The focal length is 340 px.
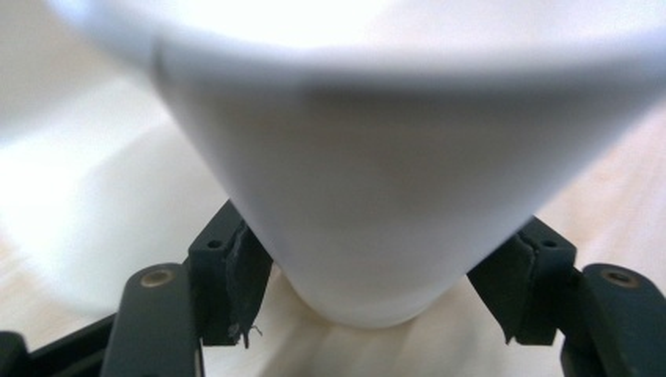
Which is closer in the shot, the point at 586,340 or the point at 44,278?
the point at 586,340

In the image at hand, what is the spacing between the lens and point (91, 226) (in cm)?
13.5

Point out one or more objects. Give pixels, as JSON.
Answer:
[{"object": "white paper cup", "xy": [369, 195]}]

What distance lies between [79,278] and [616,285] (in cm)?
15.8

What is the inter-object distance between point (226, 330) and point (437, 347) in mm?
78

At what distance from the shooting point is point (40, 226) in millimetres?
134

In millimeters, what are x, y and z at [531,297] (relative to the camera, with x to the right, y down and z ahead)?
(42, 23, 71)

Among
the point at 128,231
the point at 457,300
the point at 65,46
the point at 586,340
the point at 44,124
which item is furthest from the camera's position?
the point at 65,46

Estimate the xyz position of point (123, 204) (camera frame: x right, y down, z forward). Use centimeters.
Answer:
(-8.8, 0.7, 14.2)

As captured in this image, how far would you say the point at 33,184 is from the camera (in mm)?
144

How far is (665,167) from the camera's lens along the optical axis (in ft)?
0.55

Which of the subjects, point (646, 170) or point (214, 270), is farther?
point (646, 170)

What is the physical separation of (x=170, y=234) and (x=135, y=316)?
83mm

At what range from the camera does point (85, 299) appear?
11.7 centimetres

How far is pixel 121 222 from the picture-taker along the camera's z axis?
0.14 meters

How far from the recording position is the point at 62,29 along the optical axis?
0.21 meters

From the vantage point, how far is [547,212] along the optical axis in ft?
0.47

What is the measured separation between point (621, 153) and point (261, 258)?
18.8 centimetres
